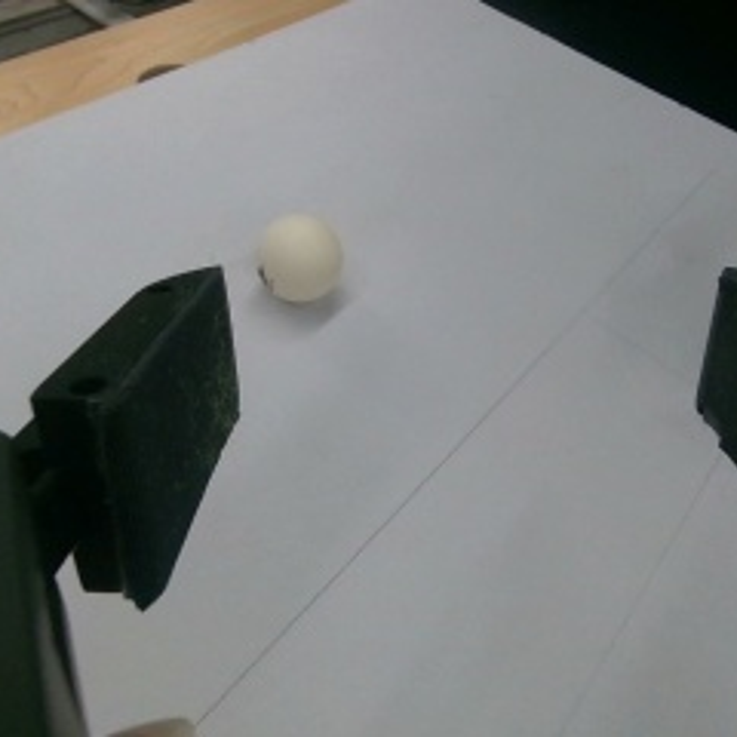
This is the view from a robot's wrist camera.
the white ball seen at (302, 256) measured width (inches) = 1.4
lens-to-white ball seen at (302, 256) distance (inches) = 11.5
